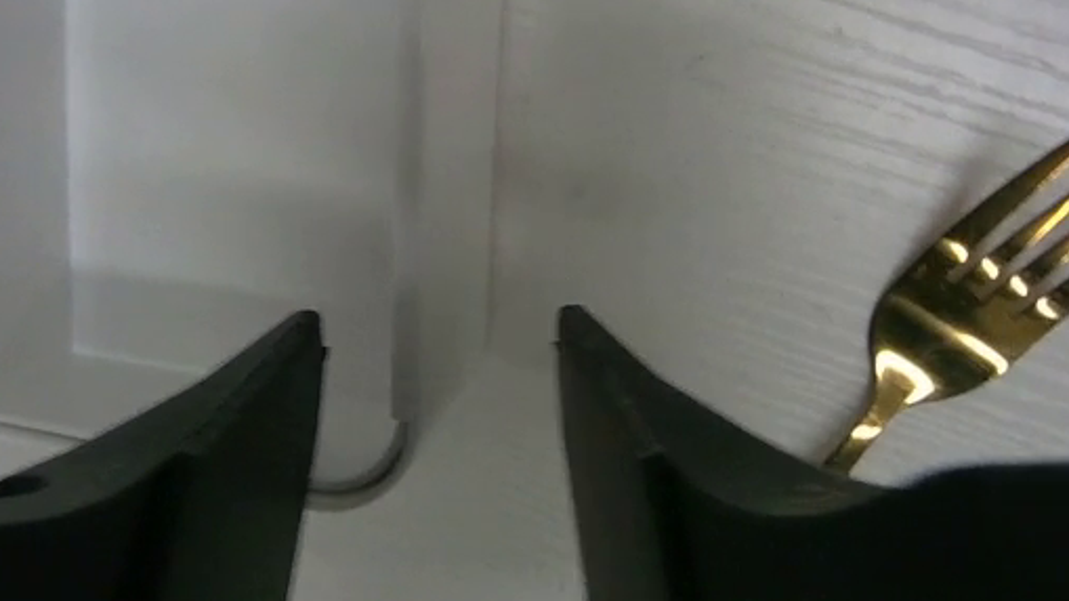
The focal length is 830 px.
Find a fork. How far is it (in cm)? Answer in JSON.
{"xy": [971, 307], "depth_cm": 14.7}
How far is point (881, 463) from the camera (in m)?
0.156
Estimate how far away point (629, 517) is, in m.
0.079
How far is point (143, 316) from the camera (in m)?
0.200
